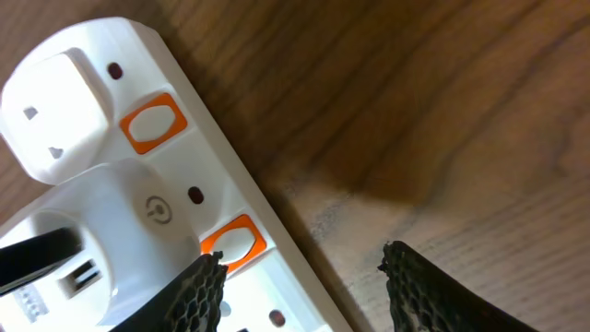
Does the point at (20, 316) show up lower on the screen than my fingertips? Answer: yes
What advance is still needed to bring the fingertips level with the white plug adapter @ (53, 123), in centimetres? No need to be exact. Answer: 3
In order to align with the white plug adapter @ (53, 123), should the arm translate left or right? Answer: left
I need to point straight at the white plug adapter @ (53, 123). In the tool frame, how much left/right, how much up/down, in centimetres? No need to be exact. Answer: 9 to the left, 4 up
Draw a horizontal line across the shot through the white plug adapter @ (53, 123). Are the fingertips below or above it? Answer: below
